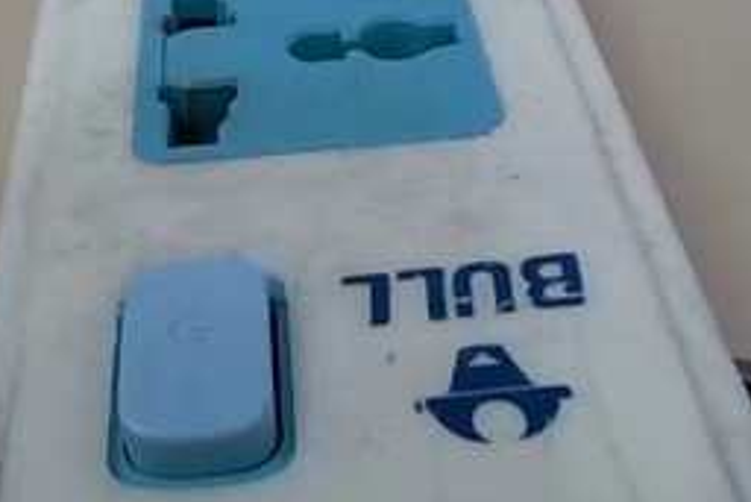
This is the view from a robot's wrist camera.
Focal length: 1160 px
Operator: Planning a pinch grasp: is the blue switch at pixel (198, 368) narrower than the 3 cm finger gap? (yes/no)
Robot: Yes
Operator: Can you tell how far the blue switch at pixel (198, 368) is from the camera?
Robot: ~0.076 m
